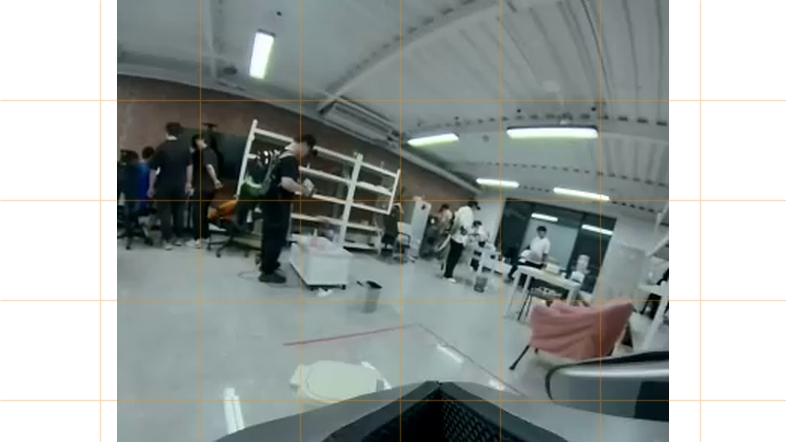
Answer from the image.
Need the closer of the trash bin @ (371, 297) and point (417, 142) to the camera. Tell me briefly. Should be the trash bin @ (371, 297).
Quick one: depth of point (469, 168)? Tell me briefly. Roughly 5.71 m.
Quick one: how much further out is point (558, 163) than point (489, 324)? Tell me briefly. Point (558, 163) is farther by 1.47 m.
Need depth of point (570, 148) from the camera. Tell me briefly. It's 3.08 m away.
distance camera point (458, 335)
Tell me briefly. Its depth is about 1.90 m.
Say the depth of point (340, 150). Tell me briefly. Roughly 4.85 m from the viewpoint.
